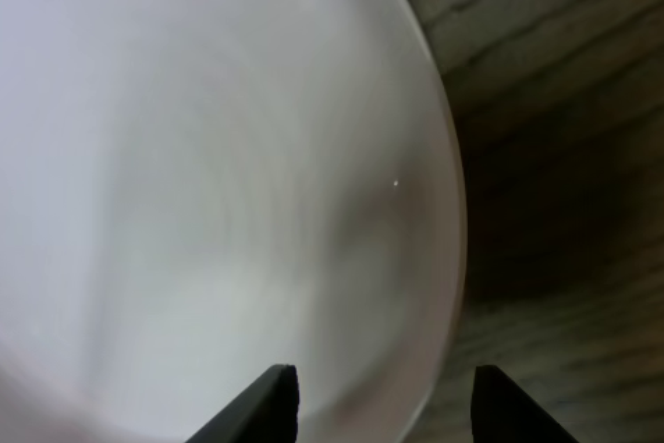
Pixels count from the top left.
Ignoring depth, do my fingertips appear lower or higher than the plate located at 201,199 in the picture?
Lower
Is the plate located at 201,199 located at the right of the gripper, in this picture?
No
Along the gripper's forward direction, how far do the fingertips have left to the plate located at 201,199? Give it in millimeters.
47 mm
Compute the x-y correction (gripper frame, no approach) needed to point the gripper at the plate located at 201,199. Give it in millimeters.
Left by 50 mm, up by 25 mm
